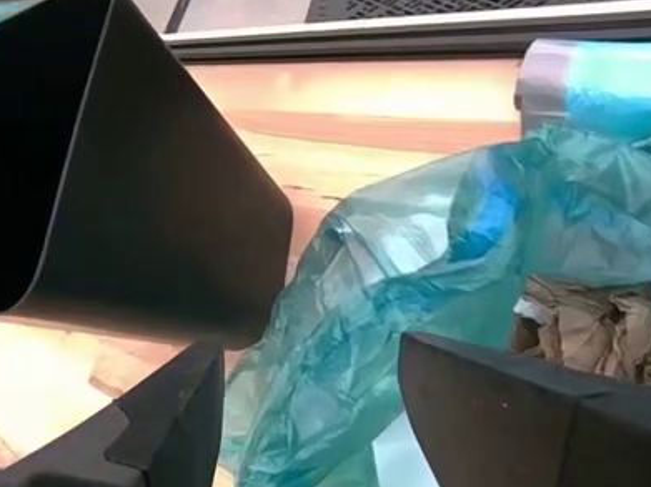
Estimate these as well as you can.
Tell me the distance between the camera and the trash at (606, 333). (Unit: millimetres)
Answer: 264
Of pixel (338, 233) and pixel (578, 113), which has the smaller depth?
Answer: pixel (338, 233)
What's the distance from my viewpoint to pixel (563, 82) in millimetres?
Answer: 369
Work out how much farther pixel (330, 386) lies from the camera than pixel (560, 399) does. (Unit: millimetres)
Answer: 159
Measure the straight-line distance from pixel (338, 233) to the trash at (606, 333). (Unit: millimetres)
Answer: 137
